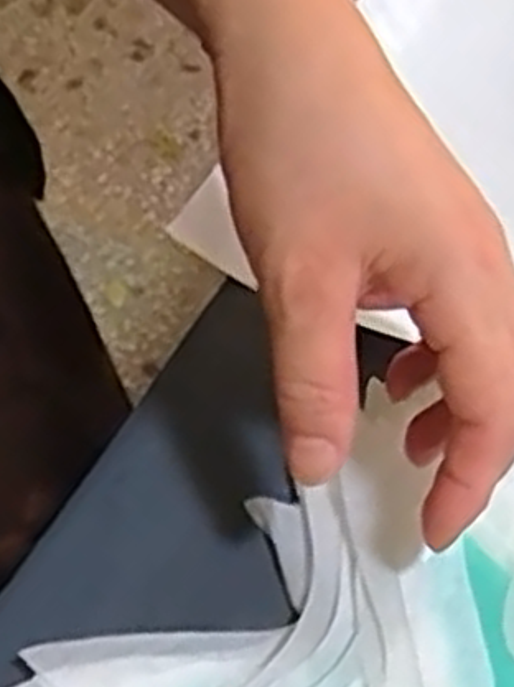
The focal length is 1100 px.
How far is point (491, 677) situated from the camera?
323mm

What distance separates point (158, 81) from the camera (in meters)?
1.670

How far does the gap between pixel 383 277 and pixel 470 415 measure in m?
0.045

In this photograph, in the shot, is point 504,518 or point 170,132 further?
point 170,132

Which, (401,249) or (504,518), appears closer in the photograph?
(401,249)

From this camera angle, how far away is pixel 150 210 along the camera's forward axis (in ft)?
5.046

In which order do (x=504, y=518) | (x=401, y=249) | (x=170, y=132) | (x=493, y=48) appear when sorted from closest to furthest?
(x=401, y=249), (x=504, y=518), (x=493, y=48), (x=170, y=132)

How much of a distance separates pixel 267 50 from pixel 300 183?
3.6cm

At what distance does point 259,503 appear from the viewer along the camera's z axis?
0.398 m

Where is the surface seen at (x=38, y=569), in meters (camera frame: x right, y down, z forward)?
(-0.076, 0.080, 0.393)

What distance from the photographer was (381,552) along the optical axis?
0.356m

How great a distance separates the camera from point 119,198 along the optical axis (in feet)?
5.147

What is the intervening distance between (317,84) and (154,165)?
1.291m

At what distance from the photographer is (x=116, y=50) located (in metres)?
1.734

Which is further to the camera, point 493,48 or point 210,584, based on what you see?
point 493,48

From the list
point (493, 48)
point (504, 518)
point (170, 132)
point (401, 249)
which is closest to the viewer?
point (401, 249)

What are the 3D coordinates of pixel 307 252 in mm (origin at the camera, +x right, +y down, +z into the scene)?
(13, -23, 291)

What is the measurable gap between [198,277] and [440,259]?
3.733 ft

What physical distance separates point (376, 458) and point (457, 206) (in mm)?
117

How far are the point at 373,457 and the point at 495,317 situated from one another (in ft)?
0.330

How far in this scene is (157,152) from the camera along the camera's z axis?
157.6 centimetres

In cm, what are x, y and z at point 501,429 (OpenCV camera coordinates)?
(6.7, 2.3, 29.9)

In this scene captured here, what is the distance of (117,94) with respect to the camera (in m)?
1.684
